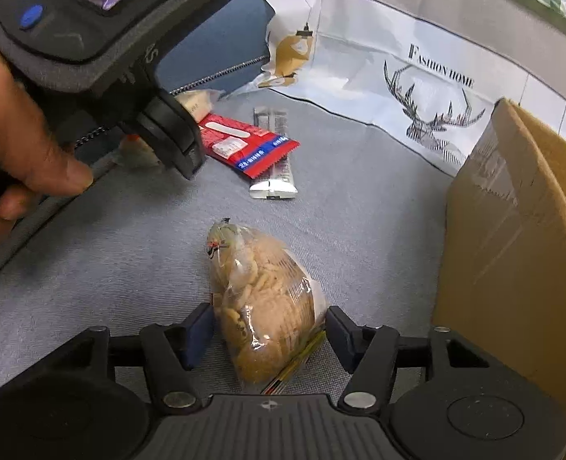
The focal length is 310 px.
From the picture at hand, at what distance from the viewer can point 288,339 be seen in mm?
124

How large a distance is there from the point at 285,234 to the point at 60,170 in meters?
0.160

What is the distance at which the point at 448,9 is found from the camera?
1.193ft

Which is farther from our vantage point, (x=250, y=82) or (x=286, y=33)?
(x=250, y=82)

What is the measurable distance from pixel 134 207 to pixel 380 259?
0.197 m

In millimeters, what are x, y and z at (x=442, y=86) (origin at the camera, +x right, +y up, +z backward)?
(274, 246, -432)

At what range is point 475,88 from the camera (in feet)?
1.343

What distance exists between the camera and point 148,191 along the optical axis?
0.765 feet

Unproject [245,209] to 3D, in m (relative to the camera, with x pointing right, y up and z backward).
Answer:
(-0.029, 0.016, -0.237)

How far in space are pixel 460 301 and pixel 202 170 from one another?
0.750 feet

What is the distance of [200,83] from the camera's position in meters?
0.335

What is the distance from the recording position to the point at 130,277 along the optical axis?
17.9 cm

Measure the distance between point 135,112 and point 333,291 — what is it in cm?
16.1

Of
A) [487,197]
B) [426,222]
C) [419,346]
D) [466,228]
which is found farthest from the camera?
[426,222]

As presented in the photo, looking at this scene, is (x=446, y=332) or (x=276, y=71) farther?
(x=276, y=71)

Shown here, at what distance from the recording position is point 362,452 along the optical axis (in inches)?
1.61

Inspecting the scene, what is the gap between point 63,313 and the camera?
0.493 ft

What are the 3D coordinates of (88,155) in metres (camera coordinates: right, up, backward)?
(-0.170, 0.067, -0.225)

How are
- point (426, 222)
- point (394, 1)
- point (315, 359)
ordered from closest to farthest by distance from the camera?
point (315, 359) → point (426, 222) → point (394, 1)

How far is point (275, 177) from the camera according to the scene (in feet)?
0.855

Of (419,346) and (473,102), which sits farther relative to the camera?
(473,102)

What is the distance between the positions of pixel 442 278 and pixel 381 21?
433 mm

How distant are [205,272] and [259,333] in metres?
0.084
